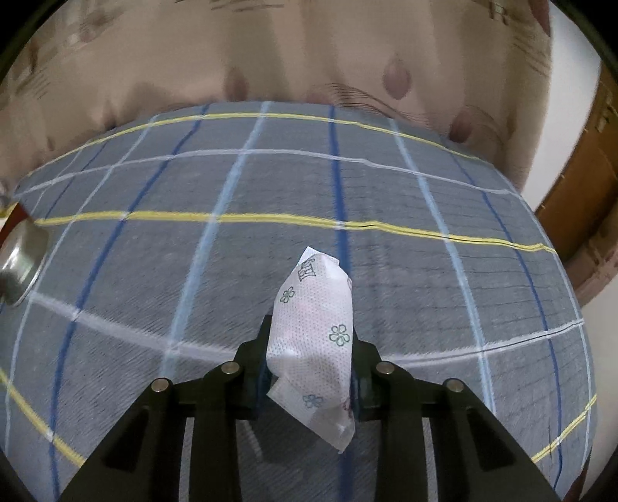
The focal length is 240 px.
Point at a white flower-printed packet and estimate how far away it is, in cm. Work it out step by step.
Location: (315, 336)
Opposite edges: (266, 350), (352, 349)
Span in pixels = √((352 − 266)² + (350 − 349)²) = 86 px
True span ≈ 3.2 cm
Depth = focal length × true span ÷ span in pixels = 240 × 3.2 ÷ 86 = 8.9 cm
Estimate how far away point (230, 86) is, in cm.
30.4
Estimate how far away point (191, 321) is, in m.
0.134
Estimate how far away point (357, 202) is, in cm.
21.1
